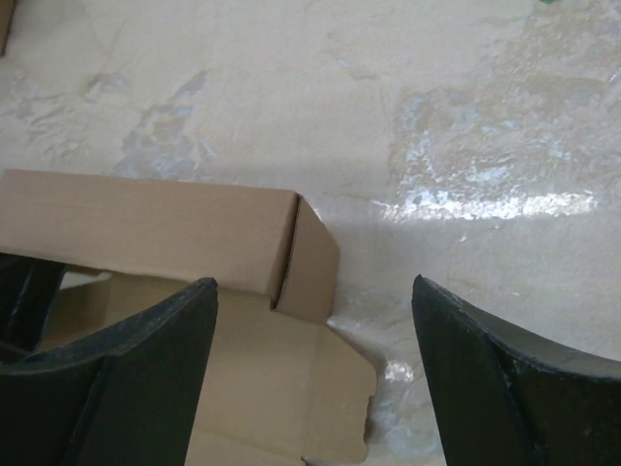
> What's the depth of the point at (446, 276) in this frame?
The estimated depth of the point at (446, 276) from the camera is 231 mm.
> The point at (27, 286) — depth?
The estimated depth of the point at (27, 286) from the camera is 228 mm.
> Tell me the distance from the viewpoint to the point at (26, 451).
The camera's distance to the point at (26, 451) comes out to 57 mm.
> Need depth of the point at (219, 80) from the camera.
The point at (219, 80) has a depth from the camera of 292 mm.
